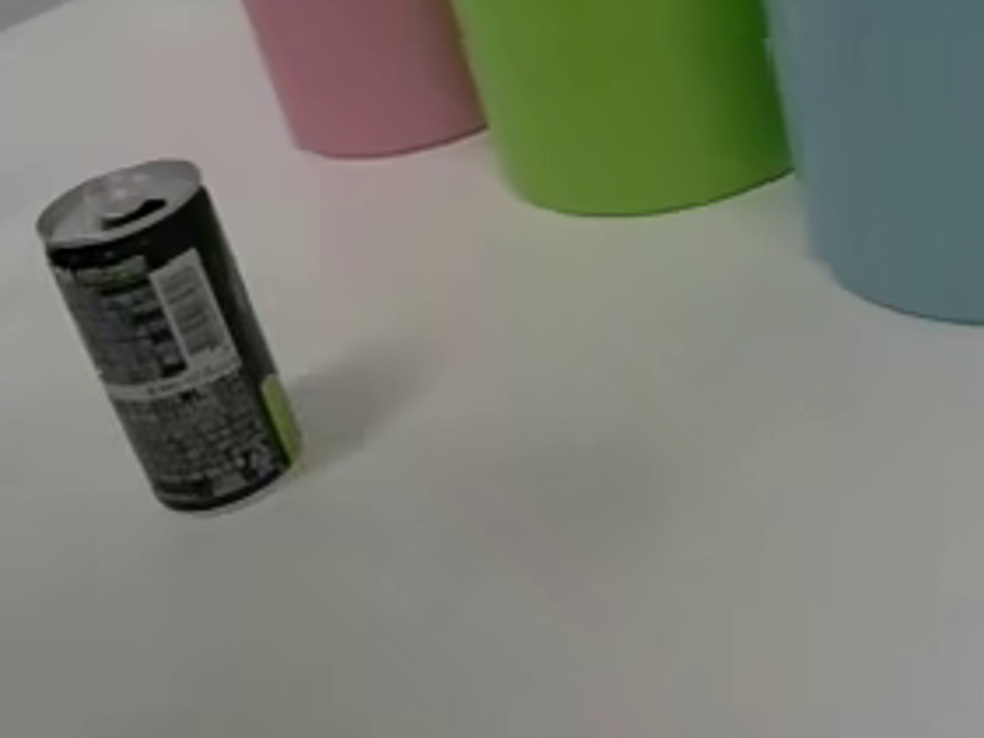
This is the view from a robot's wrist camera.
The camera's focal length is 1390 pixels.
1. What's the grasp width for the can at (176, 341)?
5.1 cm
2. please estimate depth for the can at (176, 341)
41.2 cm
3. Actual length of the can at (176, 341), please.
11.2 cm
